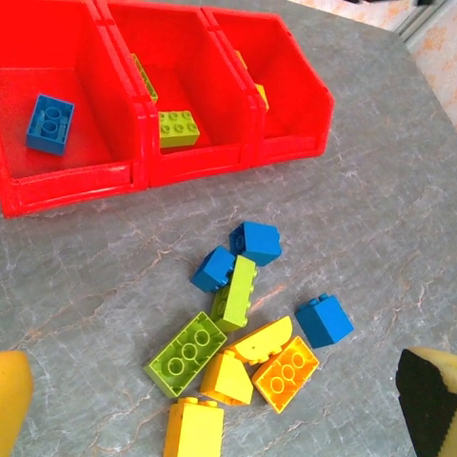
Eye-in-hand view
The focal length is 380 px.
Would shifting the long lime green brick at pixel <183, 359> to the right, in the camera's view, reduce its clearance from the blue lego at pixel <51, 116>? Answer in JSON.
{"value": "no"}
Suppose the long lime green brick at pixel <183, 359> is pushed on its left side, camera view. Does it slide toward the blue lego at pixel <51, 116>? Answer in JSON.
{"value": "no"}
